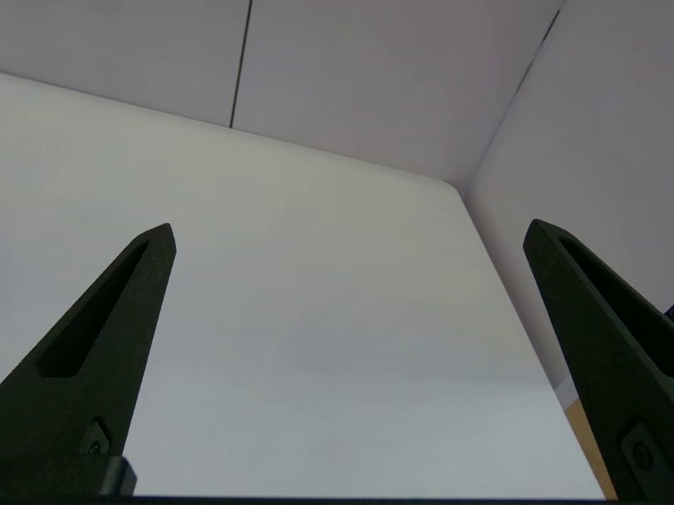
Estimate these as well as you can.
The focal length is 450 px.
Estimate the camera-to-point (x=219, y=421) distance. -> around 279 millimeters
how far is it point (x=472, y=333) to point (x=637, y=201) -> around 183 millimeters
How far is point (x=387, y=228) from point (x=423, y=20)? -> around 263 millimeters
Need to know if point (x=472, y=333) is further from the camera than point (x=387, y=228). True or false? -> false
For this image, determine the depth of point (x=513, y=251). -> around 563 millimeters
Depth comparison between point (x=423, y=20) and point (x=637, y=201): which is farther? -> point (x=423, y=20)
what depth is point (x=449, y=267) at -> around 515 millimeters
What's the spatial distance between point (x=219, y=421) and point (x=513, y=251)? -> around 417 millimeters
